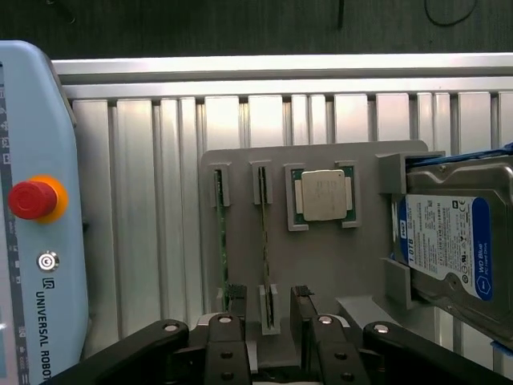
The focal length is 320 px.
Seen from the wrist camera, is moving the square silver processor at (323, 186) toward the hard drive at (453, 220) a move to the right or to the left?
Right.
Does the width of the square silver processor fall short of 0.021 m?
No.
